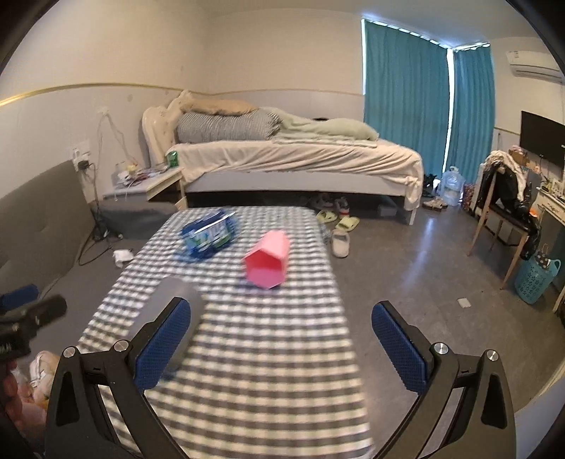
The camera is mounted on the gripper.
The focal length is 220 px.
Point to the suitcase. This photo doesn't show any suitcase.
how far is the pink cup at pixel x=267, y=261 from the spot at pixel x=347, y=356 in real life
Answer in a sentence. distance from the spot at pixel x=347, y=356 to the pink cup at pixel x=267, y=261 is roughly 16.8 centimeters
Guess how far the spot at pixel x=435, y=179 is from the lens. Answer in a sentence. The camera's distance to the spot at pixel x=435, y=179 comes out to 273.3 centimeters.
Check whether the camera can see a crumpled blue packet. Yes
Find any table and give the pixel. x=247, y=353
